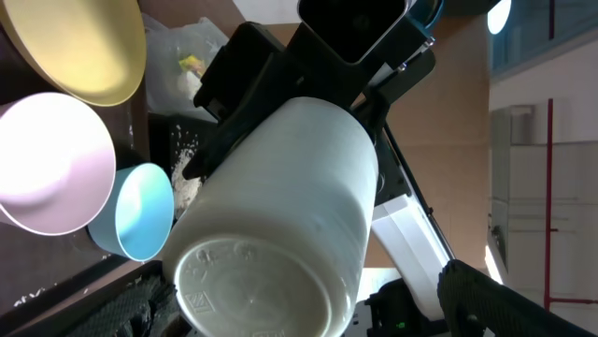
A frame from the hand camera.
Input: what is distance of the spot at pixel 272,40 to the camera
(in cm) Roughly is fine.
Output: 16 cm
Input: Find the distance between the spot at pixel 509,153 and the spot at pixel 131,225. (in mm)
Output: 2900 mm
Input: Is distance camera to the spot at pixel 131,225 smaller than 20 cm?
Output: No
